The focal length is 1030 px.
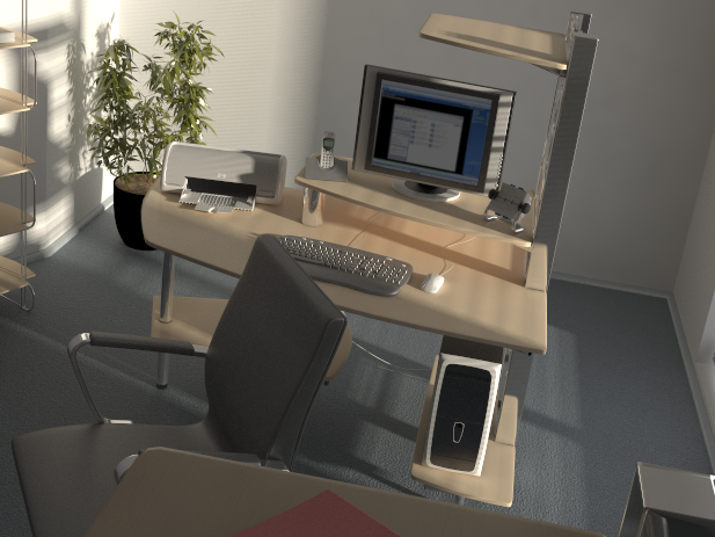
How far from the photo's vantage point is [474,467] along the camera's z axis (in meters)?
3.36

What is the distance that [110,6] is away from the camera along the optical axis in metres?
5.04

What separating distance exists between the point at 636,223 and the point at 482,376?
2.22 metres

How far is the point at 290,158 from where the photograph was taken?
5310mm

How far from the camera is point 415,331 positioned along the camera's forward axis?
15.0ft

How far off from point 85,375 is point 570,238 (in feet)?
8.31

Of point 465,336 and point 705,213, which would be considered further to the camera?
point 705,213

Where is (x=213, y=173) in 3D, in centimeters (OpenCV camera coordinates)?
(-51, -34, 369)

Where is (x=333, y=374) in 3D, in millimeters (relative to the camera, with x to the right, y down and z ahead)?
(-83, 364, 3600)

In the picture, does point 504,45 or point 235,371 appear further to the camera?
point 504,45

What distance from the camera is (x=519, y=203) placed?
331cm

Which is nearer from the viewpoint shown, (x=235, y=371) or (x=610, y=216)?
(x=235, y=371)

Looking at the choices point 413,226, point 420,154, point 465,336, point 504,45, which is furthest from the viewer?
point 413,226

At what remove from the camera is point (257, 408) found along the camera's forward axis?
2453 millimetres

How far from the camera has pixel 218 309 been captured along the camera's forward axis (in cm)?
394

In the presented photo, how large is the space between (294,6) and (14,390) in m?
2.30

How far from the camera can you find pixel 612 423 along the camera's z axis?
405 centimetres

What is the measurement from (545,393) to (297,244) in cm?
140

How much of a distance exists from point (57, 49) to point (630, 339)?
2.91 metres

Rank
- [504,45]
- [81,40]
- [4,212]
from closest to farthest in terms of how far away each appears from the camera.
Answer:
[504,45], [4,212], [81,40]

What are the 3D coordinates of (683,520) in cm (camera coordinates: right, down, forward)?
(28, 22, 90)

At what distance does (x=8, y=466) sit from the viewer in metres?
3.39

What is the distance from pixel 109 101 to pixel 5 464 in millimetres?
1896
